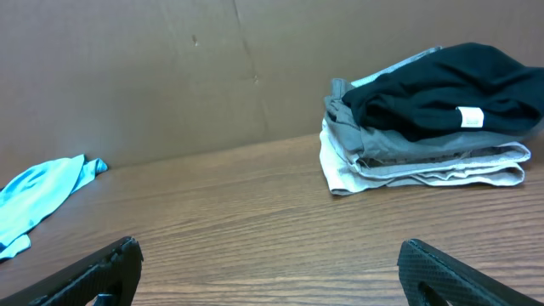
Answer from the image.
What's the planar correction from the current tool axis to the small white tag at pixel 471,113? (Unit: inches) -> Right by 10.3 in; down by 1.2 in
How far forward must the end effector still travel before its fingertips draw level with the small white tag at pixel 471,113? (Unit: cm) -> About 27.6 cm
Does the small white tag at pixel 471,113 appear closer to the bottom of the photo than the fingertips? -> No
